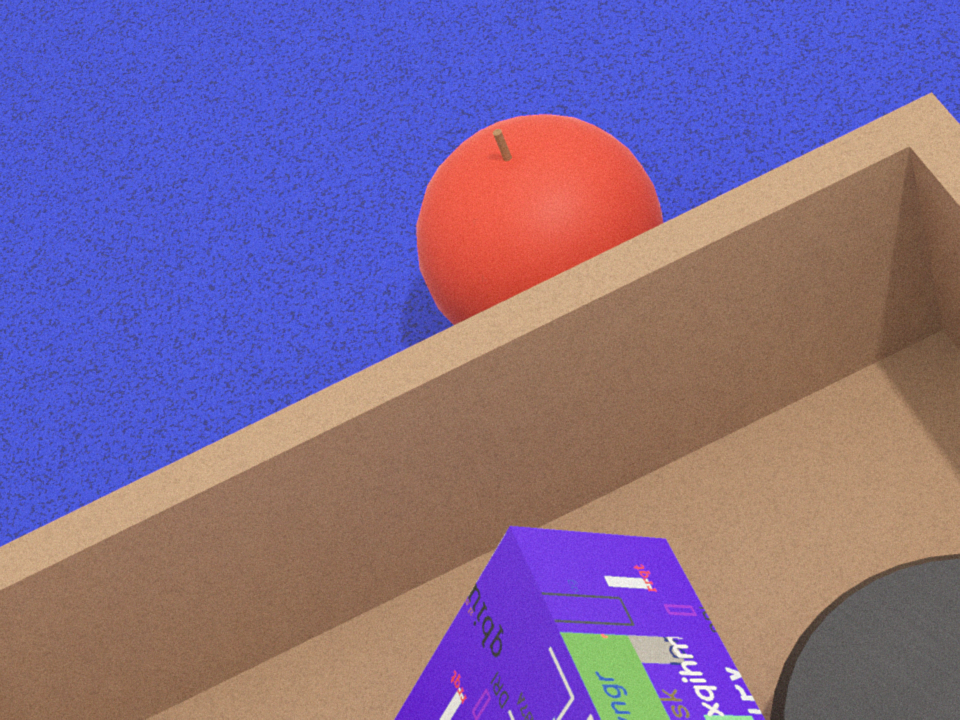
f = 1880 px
Question: How far from the camera would you say the surface at column 560, row 129 is, in mm? Leave out the unit.
Answer: 524

Question: Seen from the camera, which is farther off, the surface at column 776, row 694 or the surface at column 831, row 464?
Answer: surface at column 831, row 464

Question: What's the depth of the surface at column 917, row 651 in this frame, in mm? Leave out the unit.
Answer: 417

Question: How far from the camera would you say the surface at column 136, row 273 is, in mm? Leave out the unit.
Answer: 636

Question: Does the surface at column 500, row 257 lie beyond 300 mm of the camera?
Answer: Yep

Question: Please determine how far apart the surface at column 647, row 374 and the surface at column 136, row 273 are. Report lengths in mm. Leave out the unit.
Answer: 221

